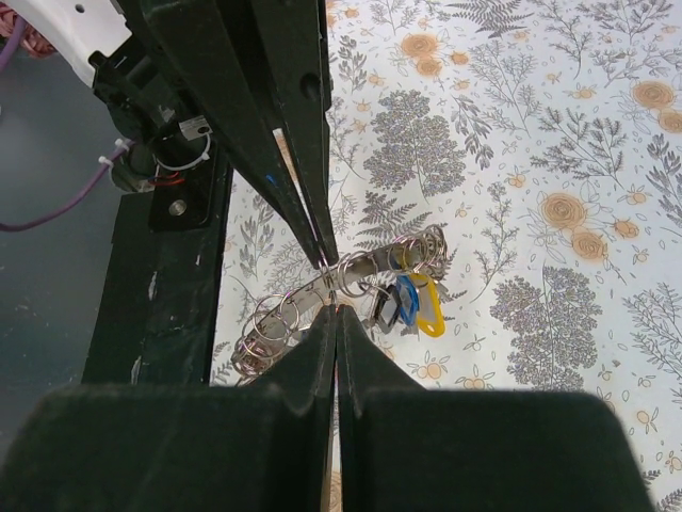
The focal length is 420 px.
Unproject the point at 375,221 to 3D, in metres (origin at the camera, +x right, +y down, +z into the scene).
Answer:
(0.034, -0.039, 0.419)

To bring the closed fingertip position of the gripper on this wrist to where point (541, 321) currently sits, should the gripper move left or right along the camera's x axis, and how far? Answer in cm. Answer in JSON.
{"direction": "right", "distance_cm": 17.2}

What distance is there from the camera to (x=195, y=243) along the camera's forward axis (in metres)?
0.440

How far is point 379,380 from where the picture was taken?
3.25 inches

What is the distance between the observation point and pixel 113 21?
0.351 metres

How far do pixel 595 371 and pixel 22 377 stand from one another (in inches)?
20.24

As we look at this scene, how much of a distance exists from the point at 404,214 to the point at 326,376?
0.346 meters

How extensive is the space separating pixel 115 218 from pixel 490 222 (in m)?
0.404

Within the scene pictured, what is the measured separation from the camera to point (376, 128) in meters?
0.473

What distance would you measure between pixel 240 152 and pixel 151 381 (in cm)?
29.7

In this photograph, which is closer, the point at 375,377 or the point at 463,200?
the point at 375,377

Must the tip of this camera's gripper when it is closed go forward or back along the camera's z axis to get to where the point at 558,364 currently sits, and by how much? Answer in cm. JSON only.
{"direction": "forward", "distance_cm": 18.8}

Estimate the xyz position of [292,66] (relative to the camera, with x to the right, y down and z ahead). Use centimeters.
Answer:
(-1.7, -6.9, 14.8)

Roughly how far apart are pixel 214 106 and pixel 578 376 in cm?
33.1

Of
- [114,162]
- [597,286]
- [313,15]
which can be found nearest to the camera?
[313,15]

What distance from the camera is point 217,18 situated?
129mm

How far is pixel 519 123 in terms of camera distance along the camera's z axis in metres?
0.449

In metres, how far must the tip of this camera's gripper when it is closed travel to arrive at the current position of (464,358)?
0.234

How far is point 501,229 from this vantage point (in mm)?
396

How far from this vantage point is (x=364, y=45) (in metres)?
0.537

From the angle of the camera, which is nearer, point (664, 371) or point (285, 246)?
point (664, 371)

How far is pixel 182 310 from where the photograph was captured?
40.7cm

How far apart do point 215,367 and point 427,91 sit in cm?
38.0

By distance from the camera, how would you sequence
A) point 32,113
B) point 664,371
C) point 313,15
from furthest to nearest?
point 32,113
point 664,371
point 313,15

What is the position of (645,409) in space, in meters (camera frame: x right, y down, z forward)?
(0.231, 0.113, 0.314)

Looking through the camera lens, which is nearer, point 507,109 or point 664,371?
point 664,371

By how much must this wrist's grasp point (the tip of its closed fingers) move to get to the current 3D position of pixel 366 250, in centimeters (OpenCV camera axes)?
(2.5, -2.9, 25.8)
